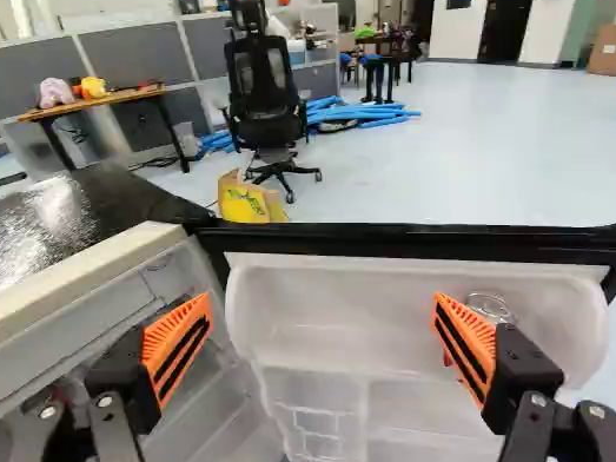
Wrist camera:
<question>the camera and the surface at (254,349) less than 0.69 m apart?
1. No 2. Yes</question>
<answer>2. Yes</answer>
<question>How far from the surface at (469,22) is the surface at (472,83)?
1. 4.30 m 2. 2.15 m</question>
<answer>2. 2.15 m</answer>
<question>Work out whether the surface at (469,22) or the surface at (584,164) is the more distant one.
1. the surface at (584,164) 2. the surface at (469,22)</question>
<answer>2. the surface at (469,22)</answer>
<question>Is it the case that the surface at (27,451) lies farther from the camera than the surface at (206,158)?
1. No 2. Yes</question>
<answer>1. No</answer>
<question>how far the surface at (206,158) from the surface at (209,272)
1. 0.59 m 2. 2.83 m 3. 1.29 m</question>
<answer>2. 2.83 m</answer>
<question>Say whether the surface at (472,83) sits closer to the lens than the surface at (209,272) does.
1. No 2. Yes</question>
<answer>1. No</answer>
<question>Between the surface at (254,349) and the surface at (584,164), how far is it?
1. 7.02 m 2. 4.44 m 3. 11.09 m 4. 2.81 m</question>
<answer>4. 2.81 m</answer>
